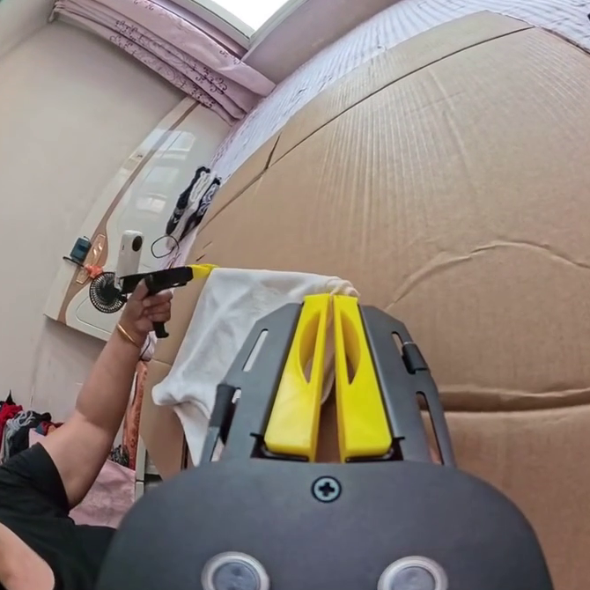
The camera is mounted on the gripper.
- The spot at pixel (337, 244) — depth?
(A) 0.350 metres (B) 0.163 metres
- A
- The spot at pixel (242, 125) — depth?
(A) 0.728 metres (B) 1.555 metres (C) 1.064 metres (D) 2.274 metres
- D
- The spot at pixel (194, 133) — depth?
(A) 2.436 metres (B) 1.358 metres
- A
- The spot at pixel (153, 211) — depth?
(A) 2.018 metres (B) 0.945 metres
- A
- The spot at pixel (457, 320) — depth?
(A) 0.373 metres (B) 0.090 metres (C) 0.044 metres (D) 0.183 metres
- D
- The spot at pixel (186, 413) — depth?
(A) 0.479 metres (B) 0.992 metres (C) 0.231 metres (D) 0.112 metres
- A
